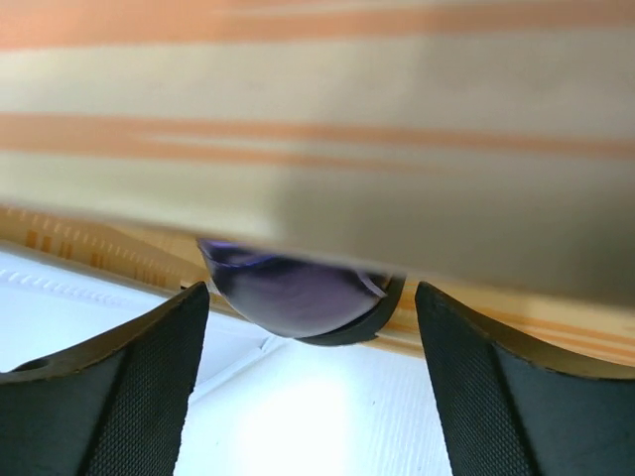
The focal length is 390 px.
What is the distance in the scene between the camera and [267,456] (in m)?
0.320

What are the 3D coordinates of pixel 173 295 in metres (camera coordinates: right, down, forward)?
(-0.067, 0.026, 0.182)

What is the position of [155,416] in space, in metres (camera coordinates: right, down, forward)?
(-0.042, 0.047, 0.101)

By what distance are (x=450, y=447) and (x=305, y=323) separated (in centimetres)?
6.2

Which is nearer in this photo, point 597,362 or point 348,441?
point 597,362

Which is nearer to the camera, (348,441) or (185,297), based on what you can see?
(185,297)

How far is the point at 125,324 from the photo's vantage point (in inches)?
4.13

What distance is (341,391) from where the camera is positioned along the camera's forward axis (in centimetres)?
31.8

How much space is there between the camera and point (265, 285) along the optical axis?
0.128 meters

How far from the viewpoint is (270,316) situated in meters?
0.142

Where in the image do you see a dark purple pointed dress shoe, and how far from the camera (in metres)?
[268, 288], 0.129 metres

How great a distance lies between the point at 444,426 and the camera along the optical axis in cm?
11.8

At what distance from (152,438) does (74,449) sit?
0.110 ft

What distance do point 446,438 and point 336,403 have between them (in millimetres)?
213

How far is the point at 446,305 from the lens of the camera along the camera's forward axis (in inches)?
4.64

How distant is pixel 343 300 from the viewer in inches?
5.49

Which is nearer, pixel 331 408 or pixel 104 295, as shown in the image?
pixel 104 295

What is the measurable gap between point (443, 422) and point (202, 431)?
286mm
